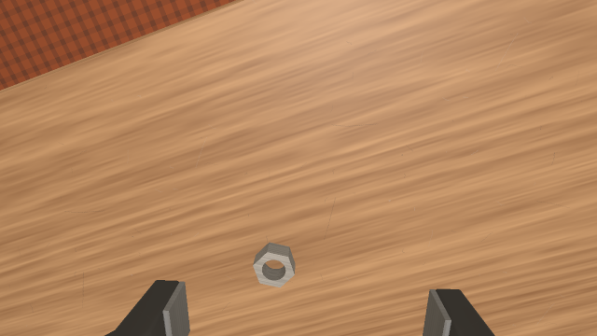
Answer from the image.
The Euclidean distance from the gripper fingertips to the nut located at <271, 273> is 5.2 inches.
